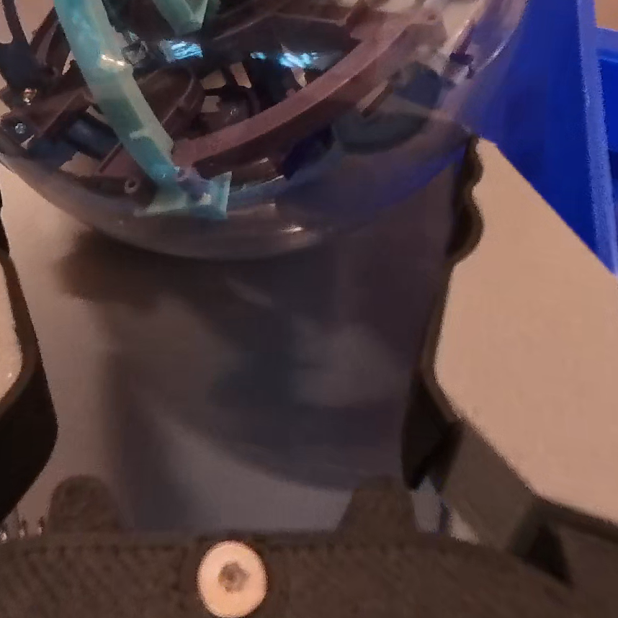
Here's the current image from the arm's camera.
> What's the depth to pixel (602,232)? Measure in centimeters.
about 13.0cm
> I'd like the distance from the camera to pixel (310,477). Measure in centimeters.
about 20.6cm
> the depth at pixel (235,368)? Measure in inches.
about 8.1in
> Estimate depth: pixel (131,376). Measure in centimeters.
about 19.8cm
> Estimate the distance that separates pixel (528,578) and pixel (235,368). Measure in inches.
about 6.1in
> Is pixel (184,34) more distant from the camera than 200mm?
no
